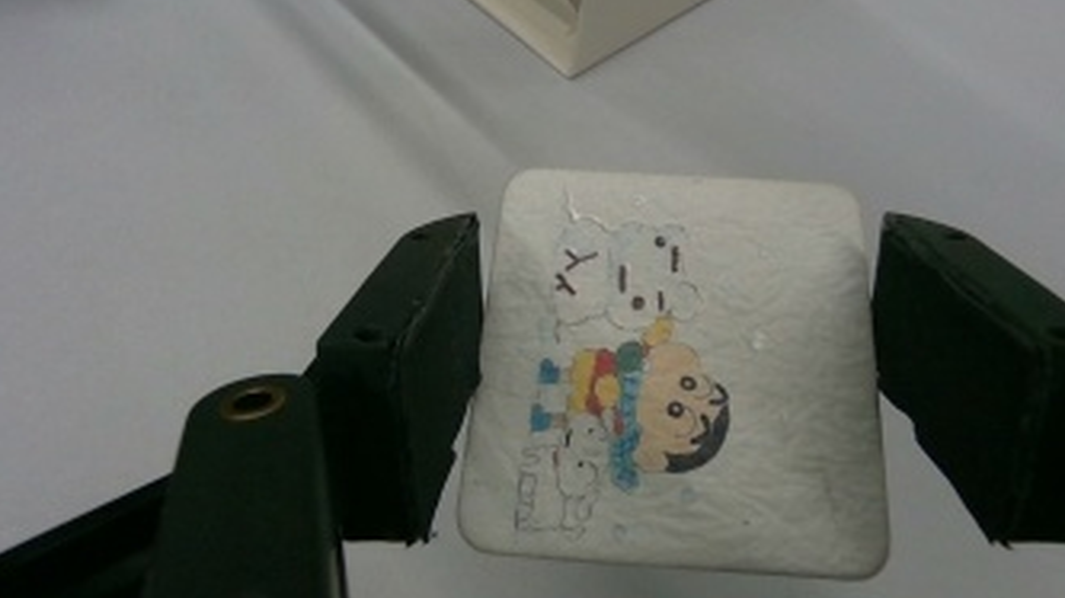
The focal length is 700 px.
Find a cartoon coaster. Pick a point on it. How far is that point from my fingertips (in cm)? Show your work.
Where the fingertips would meet: at (670, 270), depth ~ 11.2 cm
Cartoon coaster: at (676, 433), depth ~ 8.4 cm
Ahead = object depth - fingertip depth = 8.4 - 11.2 = -2.8 cm
Right of the fingertips ~ -0.2 cm
Down from the fingertips ~ 1.8 cm
Distance = sqrt(ahead**2 + right**2 + down**2) = sqrt((-2.8)**2 + (-0.2)**2 + 1.8**2) = 3.3 cm
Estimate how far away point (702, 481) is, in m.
0.082
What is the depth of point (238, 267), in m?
0.198
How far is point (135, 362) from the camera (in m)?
0.180
